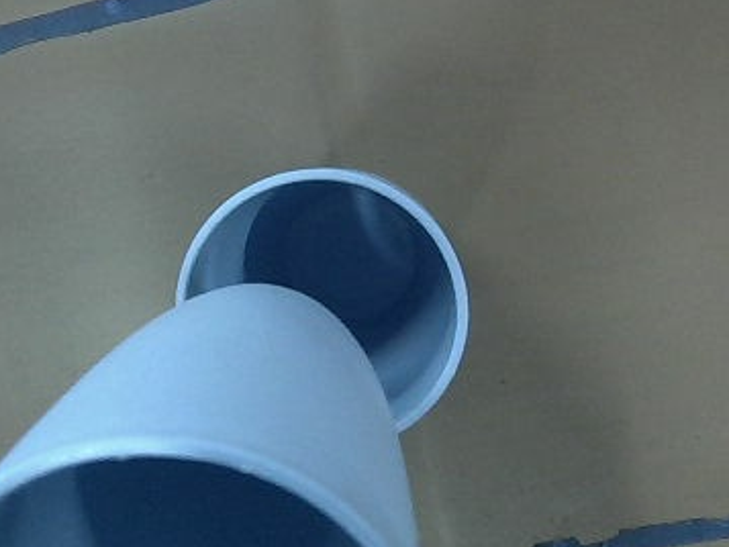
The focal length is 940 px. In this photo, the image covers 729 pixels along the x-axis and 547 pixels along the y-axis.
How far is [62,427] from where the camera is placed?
0.466 ft

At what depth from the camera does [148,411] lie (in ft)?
0.461

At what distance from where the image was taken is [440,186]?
34.6 cm

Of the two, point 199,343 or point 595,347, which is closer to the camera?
point 199,343

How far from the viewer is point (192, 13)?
34.2cm

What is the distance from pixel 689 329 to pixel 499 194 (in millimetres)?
86

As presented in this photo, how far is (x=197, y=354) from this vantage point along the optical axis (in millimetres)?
164

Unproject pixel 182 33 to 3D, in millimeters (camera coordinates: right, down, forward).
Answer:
(-66, -87, 343)

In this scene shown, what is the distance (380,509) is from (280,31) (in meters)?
0.233

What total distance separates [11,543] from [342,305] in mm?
198

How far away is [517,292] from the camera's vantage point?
351 mm

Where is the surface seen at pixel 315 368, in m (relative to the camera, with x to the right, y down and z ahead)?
(-0.009, 0.018, 0.175)

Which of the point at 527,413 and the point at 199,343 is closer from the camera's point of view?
the point at 199,343

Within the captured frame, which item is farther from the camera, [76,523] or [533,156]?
[533,156]

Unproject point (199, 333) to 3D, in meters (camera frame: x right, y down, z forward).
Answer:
(-0.031, 0.011, 0.176)

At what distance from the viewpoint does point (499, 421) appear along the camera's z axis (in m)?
0.360

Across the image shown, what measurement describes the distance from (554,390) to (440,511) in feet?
0.215

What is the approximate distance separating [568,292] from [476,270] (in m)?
0.035

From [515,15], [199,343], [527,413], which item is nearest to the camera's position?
[199,343]

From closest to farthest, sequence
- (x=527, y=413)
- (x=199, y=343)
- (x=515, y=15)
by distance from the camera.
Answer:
(x=199, y=343)
(x=515, y=15)
(x=527, y=413)

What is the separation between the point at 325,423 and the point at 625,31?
229mm

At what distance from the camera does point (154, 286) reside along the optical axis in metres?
0.362

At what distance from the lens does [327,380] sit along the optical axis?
0.174m
